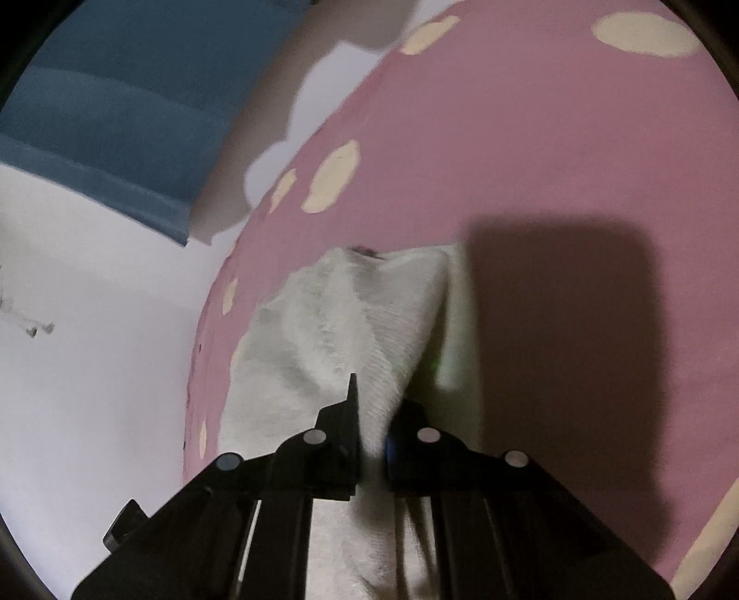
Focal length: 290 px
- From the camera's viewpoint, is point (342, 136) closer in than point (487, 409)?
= no
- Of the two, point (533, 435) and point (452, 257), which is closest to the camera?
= point (533, 435)
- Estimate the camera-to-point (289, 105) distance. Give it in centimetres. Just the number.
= 46.1
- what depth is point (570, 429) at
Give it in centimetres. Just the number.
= 6.9
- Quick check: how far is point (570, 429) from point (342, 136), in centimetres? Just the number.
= 38.1
